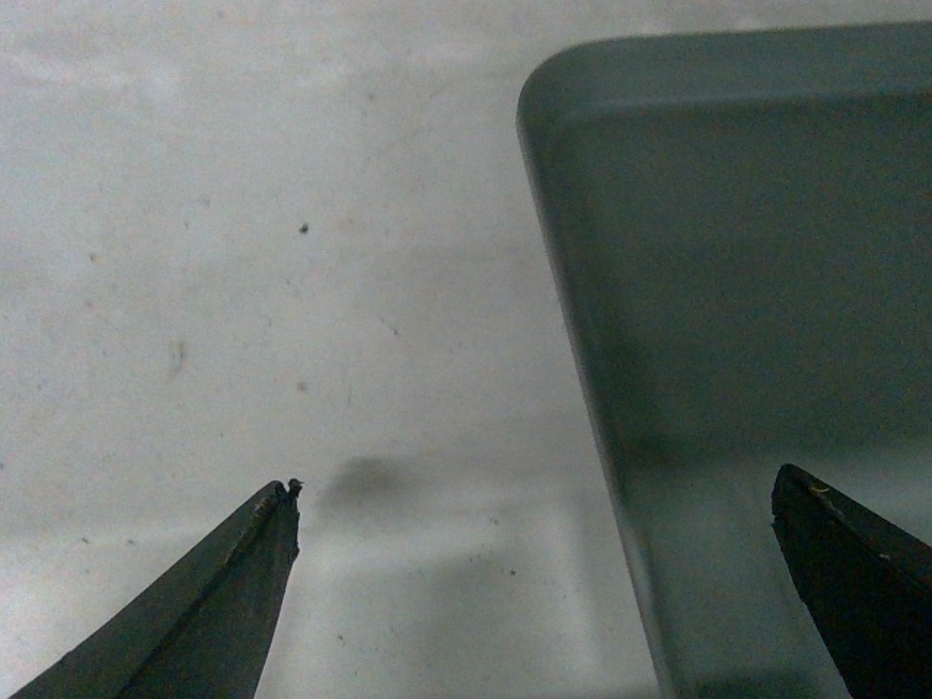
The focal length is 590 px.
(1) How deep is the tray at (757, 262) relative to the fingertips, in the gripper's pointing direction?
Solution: 0.062m in the pointing direction.
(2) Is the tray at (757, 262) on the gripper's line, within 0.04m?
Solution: No.
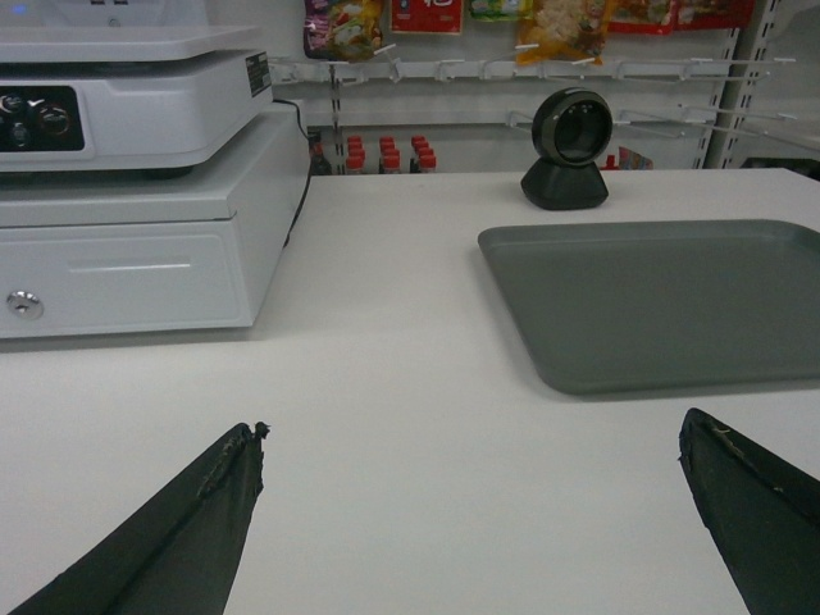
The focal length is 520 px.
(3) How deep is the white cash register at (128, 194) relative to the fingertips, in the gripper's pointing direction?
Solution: 0.252m in the pointing direction.
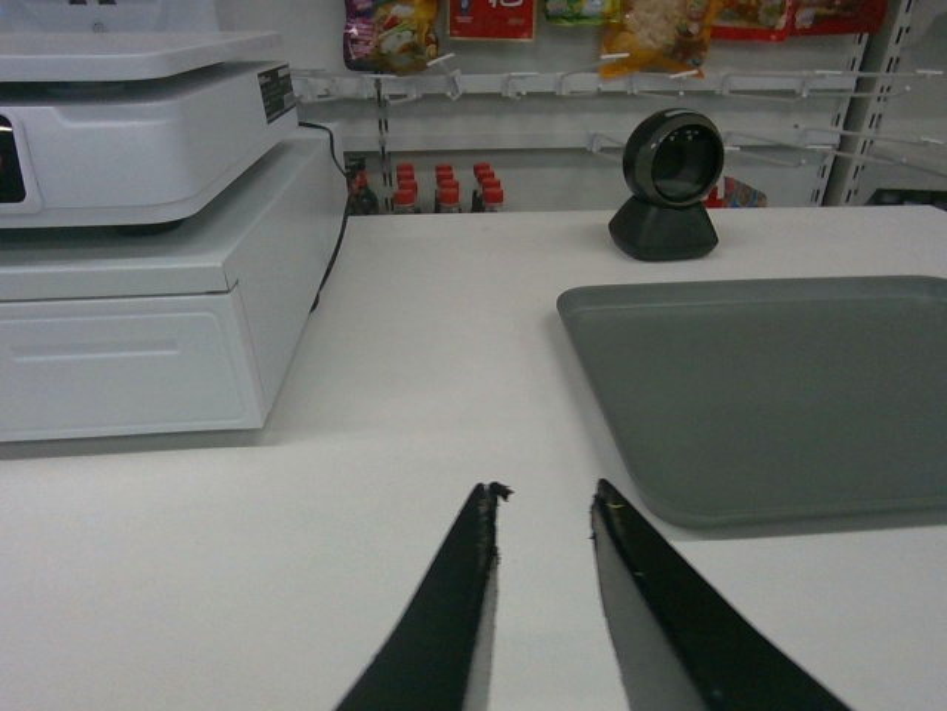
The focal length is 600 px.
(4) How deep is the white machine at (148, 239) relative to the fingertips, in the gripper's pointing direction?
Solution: 0.223m in the pointing direction.
